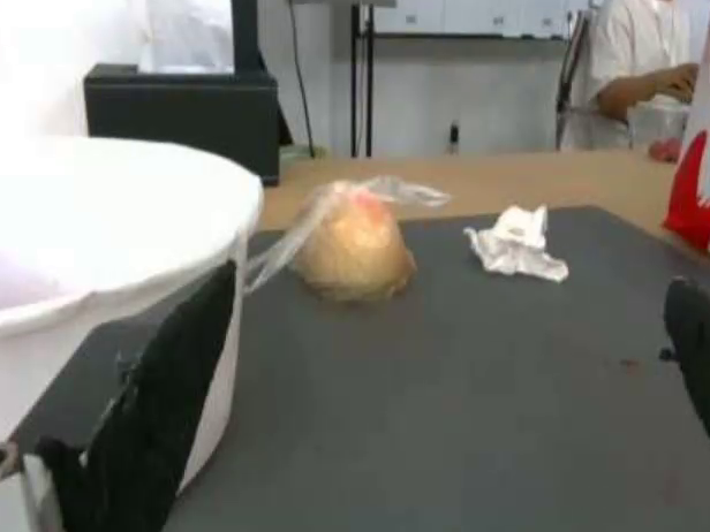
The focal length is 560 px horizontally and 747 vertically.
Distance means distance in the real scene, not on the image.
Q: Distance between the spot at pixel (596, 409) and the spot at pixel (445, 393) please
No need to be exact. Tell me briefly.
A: About 9 cm apart.
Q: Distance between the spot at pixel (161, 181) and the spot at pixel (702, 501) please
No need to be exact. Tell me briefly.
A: About 33 cm apart.
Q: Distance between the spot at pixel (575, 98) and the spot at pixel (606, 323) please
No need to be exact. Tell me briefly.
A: About 223 cm apart.
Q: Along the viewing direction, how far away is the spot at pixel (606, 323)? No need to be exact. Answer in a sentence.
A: It's about 40 cm away.
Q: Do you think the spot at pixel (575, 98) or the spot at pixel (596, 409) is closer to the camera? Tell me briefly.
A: The spot at pixel (596, 409), by the look of it.
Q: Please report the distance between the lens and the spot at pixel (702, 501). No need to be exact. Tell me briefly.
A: 26 cm.
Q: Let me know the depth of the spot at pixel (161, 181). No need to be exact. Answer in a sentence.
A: It's about 36 cm away.
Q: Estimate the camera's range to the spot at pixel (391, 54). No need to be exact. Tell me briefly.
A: 330 cm or so.
